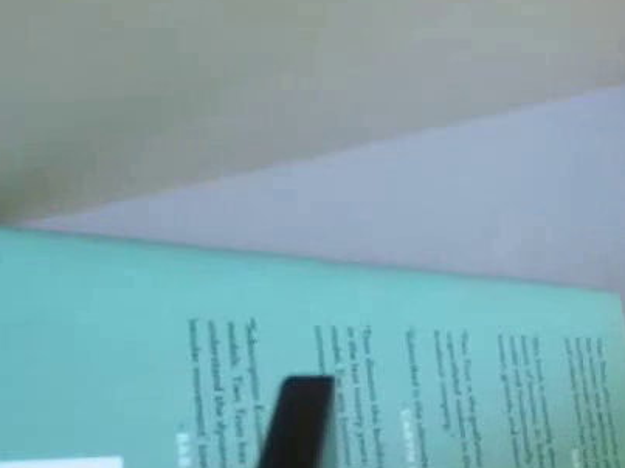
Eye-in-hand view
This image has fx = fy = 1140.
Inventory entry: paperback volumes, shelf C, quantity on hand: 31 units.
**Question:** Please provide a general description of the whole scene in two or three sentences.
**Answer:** A teal, book-like item bearing blocks of dark printed text lies across the lower part of the view, with the text running sideways. A dark, elongated object projects upward from the bottom edge in front of it. Behind them are plain, pale grey and beige surfaces.

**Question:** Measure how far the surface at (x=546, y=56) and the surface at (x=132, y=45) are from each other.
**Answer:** 18.9cm.

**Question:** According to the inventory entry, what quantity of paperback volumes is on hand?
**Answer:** 31 units

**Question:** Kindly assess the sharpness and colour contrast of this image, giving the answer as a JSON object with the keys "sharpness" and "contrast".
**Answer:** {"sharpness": "soft and blurry", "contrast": "low"}

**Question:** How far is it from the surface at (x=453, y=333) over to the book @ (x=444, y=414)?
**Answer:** 2.5cm.

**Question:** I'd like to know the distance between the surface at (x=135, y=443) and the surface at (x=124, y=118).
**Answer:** 7.7cm.

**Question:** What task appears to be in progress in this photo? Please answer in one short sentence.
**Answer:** The gripper appears to be positioned near a printed item, possibly to handle it.

